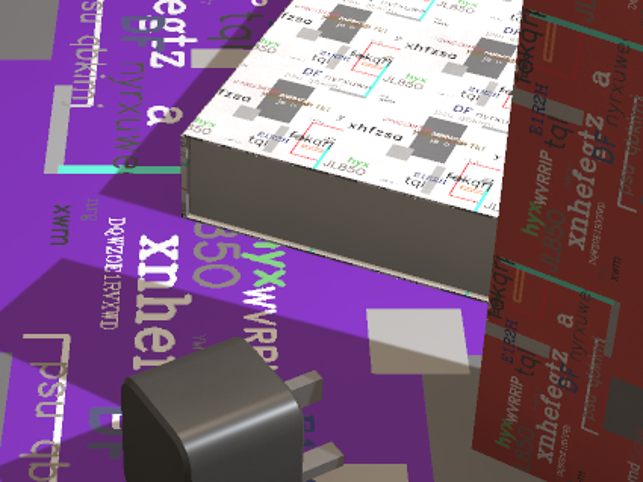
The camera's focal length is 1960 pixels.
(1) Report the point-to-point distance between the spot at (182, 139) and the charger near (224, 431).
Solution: ~0.149 meters
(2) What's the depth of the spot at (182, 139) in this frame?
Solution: ~0.626 meters
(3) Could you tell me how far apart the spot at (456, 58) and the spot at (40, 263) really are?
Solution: ~0.158 meters
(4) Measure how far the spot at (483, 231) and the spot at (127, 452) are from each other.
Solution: ~0.138 meters
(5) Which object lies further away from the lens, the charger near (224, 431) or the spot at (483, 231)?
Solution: The spot at (483, 231)
